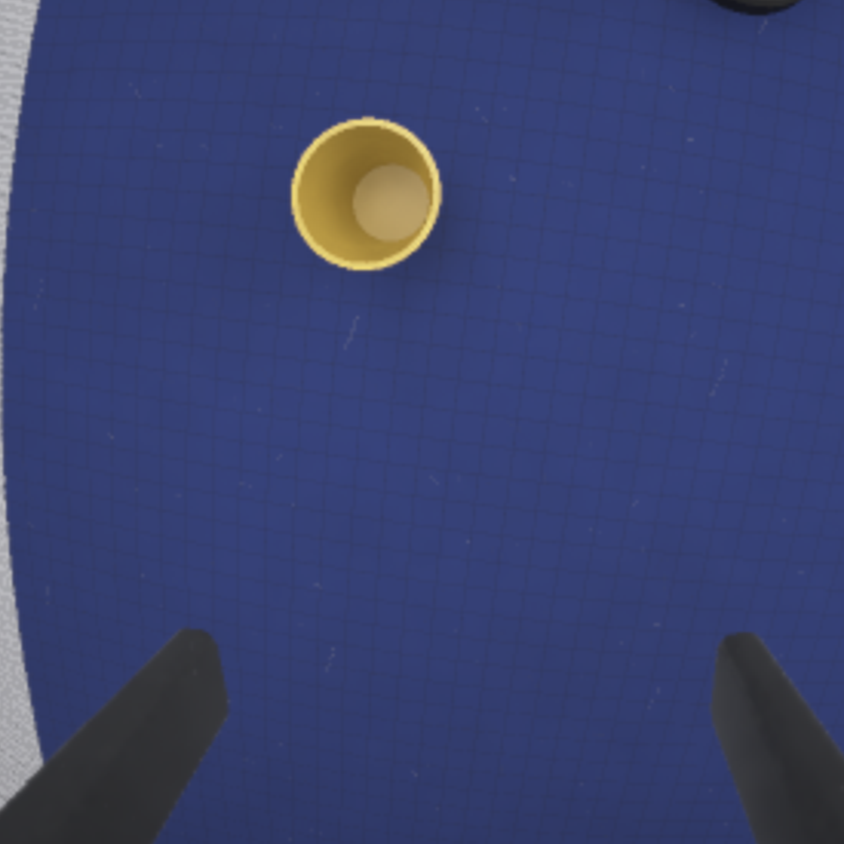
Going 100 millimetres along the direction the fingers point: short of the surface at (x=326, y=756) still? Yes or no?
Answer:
yes
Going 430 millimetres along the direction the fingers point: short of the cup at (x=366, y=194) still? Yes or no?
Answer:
no
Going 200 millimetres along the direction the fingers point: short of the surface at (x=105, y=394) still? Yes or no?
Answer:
yes
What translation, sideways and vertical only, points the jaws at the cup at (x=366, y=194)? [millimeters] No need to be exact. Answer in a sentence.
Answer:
Lining the jaws up with the cup at (x=366, y=194) requires a translation of 76 millimetres left and 86 millimetres up.
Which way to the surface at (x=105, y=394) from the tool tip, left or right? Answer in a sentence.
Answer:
To grasp the surface at (x=105, y=394), the jaws have to slide left.
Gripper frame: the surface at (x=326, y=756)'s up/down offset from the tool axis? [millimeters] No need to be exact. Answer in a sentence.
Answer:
The vertical component of the surface at (x=326, y=756)'s offset from the gripper axis, in the wrist image, is 268 millimetres down.
